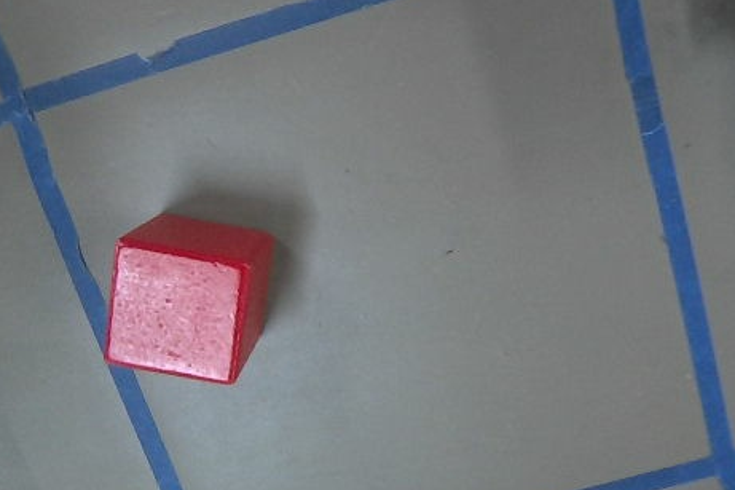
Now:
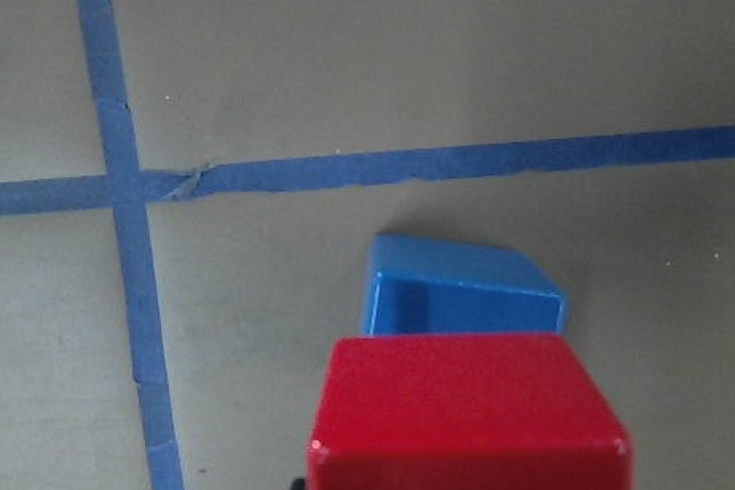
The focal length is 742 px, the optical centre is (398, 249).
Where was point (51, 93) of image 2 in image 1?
out of view
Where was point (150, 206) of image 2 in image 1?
out of view
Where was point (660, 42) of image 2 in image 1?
out of view
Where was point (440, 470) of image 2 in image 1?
out of view
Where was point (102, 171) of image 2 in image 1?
out of view
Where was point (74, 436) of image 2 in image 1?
[582, 137]
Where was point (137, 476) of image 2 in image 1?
[634, 162]
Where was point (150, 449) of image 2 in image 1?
[643, 137]
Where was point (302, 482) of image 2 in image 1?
on the gripper
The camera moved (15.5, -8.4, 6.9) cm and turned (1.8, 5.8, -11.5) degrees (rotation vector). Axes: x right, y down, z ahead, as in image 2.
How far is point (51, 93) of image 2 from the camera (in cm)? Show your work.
Match in image 1: out of view, so can't triangulate
Estimated depth ≈ 21.7 cm
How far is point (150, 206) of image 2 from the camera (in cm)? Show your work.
Match in image 1: out of view, so can't triangulate
Estimated depth ≈ 22.5 cm
